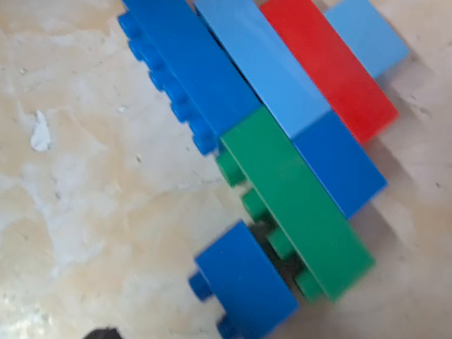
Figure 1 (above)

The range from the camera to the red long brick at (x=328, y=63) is 6 in.
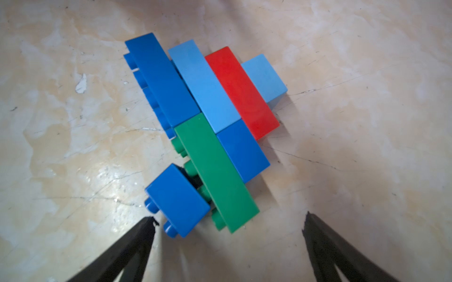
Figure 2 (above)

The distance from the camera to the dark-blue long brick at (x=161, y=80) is 4 in.
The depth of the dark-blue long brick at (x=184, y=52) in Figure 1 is 6 in.
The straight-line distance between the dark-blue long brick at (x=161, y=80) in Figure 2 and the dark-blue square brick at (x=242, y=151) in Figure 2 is 3 in.
